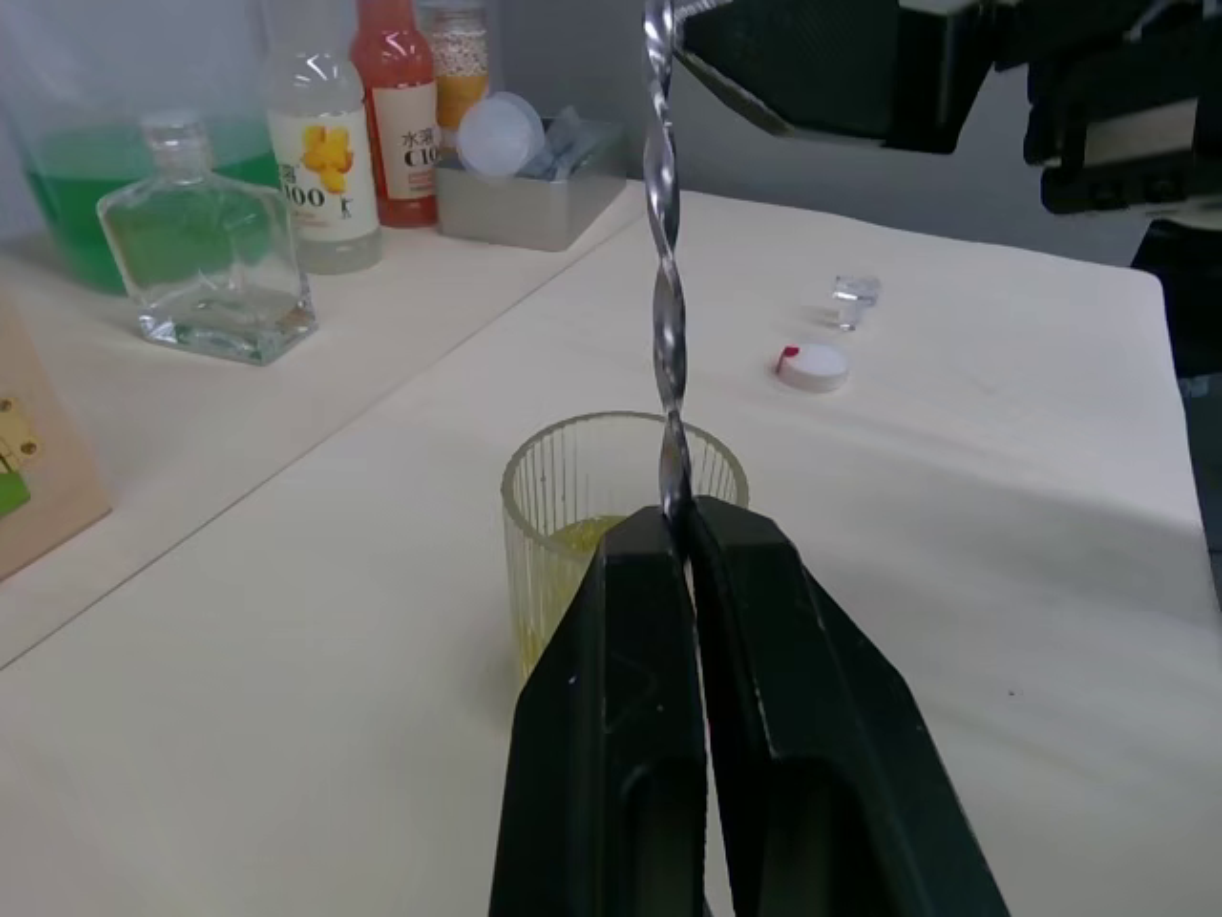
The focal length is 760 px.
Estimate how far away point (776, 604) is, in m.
0.069
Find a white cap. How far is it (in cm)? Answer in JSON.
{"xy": [812, 367], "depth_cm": 42.3}
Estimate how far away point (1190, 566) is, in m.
0.319
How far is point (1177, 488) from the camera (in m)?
0.362
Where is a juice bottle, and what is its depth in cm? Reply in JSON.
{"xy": [392, 56], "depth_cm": 54.6}
